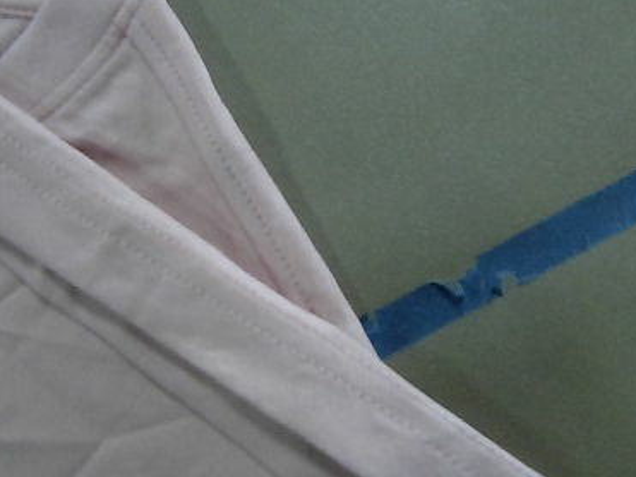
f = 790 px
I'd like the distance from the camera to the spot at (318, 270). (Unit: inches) 6.8 inches
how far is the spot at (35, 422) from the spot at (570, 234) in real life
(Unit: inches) 4.9 inches
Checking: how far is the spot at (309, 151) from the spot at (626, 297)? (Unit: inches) 3.0 inches
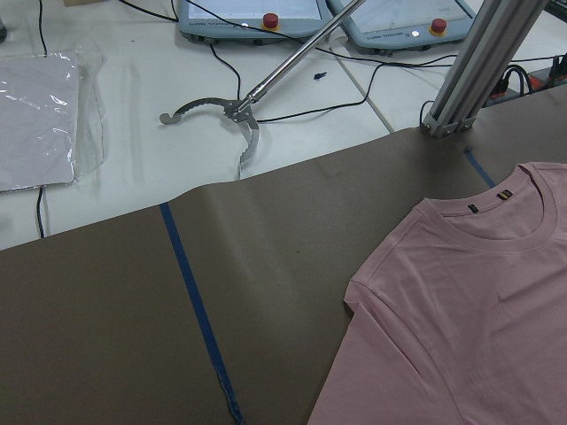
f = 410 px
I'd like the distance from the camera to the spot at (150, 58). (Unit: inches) 30.3 inches
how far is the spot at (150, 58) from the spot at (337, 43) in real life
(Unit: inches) 14.6 inches
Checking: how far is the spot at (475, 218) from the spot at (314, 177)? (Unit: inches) 7.9 inches
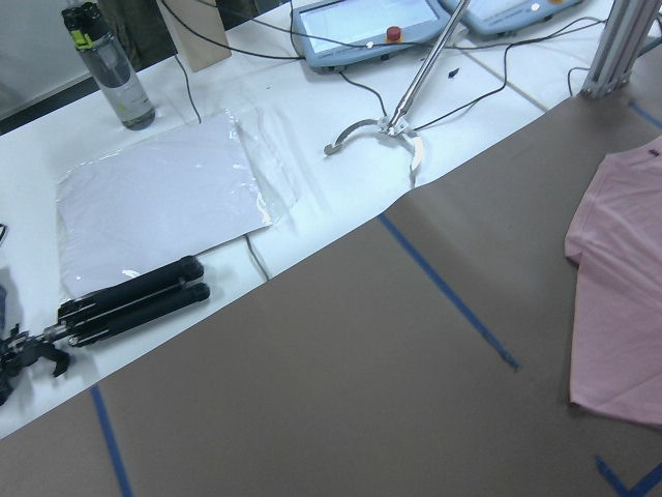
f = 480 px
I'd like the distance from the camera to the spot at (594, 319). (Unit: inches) 20.8 inches
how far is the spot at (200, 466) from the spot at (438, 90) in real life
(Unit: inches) 29.5 inches
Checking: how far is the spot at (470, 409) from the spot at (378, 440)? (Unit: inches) 3.9 inches
